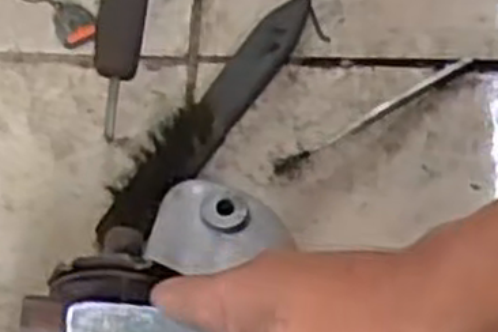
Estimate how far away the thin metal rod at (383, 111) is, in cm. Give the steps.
Edges: (273, 171), (474, 59)
Actual size ≈ 15.6 cm
Size in the image = √((474 − 273)² + (171 − 59)²) = 230 px
Focal length ≈ 1010 px
Depth = focal length × actual size / size in the image = 1010 × 15.6 / 230 = 68.5 cm
